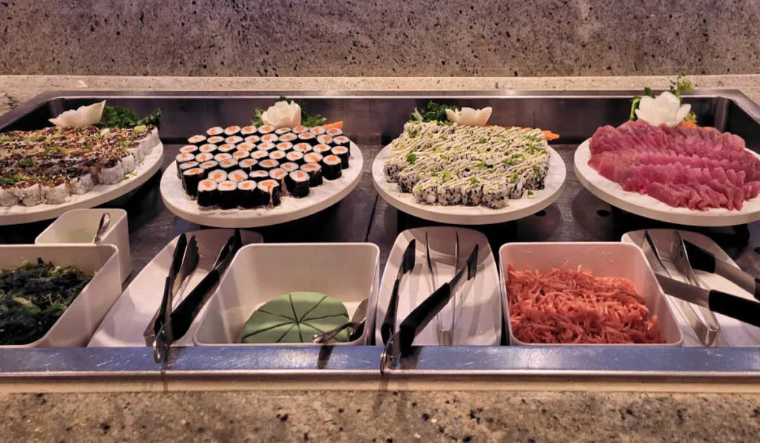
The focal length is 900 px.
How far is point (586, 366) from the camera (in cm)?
94.3
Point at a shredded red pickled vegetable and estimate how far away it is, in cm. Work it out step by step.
Location: (577, 309)
Edge pixels: (508, 297), (657, 320)
Size in pixels = √((657 - 508)² + (320 - 297)²) = 151 px
Real size ≈ 18.8 cm
Distance = focal length · real size / size in pixels = 900 · 18.8 / 151 = 112.1 cm
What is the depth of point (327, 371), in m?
0.95
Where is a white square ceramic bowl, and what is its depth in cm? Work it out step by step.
Location: (289, 277)
Edge pixels: (201, 317), (378, 261)
Size in pixels = √((378 - 201)² + (317 - 261)²) = 186 px
Real size ≈ 25.0 cm
Distance = focal length · real size / size in pixels = 900 · 25.0 / 186 = 121.0 cm
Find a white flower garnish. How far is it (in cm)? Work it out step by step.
Location: (662, 109)
Edge pixels: (636, 109), (689, 110)
Size in pixels = √((689 - 636)² + (110 - 109)²) = 53 px
Real size ≈ 9.2 cm
Distance = focal length · real size / size in pixels = 900 · 9.2 / 53 = 156.2 cm
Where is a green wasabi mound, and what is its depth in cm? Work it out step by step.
Location: (295, 319)
Edge pixels: (243, 327), (346, 311)
Size in pixels = √((346 - 243)² + (327 - 311)²) = 104 px
Real size ≈ 13.3 cm
Distance = focal length · real size / size in pixels = 900 · 13.3 / 104 = 115.1 cm
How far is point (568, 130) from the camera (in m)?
1.68
